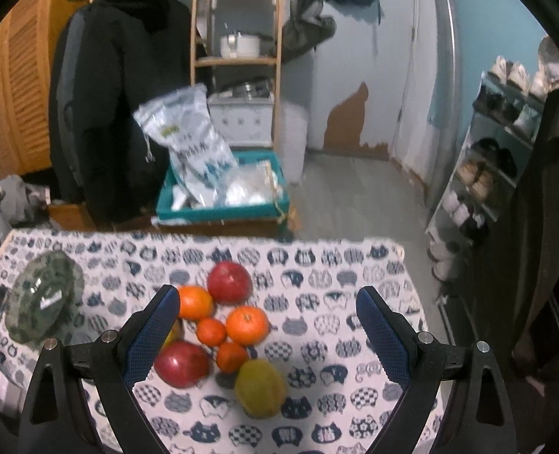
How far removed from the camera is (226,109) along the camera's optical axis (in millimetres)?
679

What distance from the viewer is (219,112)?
2.238 feet

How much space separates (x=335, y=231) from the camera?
1058 mm

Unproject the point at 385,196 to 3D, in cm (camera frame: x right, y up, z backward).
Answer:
(64.8, 18.2, -130.8)

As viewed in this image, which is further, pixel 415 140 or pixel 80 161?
pixel 415 140

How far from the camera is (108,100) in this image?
0.438m

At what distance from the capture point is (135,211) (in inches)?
34.45

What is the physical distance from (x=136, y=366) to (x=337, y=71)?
1673 mm

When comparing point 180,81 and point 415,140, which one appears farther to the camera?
point 415,140

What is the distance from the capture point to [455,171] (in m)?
0.811

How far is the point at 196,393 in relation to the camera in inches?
9.71

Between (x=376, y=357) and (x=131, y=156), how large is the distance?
31.97 inches

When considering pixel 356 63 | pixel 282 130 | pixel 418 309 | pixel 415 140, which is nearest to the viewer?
pixel 418 309

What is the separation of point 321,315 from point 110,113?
715mm

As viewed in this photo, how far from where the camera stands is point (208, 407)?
0.232m

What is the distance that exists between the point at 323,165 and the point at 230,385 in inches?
57.78

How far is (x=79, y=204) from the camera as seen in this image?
727 millimetres

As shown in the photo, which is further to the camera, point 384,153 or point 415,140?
point 384,153

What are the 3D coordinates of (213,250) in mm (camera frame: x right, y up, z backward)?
(-123, -43, -418)

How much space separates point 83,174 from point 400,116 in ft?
6.338

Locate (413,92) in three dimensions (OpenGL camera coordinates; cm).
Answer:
(97.9, 96.4, -127.1)

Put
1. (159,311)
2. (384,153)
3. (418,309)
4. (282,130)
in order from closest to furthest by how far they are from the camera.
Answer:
(159,311)
(418,309)
(282,130)
(384,153)

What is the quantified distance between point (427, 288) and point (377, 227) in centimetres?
39.6
